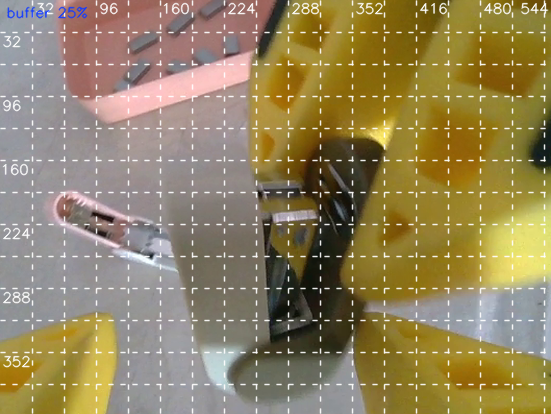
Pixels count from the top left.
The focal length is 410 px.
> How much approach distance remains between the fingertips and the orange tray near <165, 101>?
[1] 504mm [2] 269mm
2
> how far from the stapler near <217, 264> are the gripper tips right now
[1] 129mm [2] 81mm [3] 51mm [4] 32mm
4
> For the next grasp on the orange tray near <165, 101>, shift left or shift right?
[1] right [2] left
2
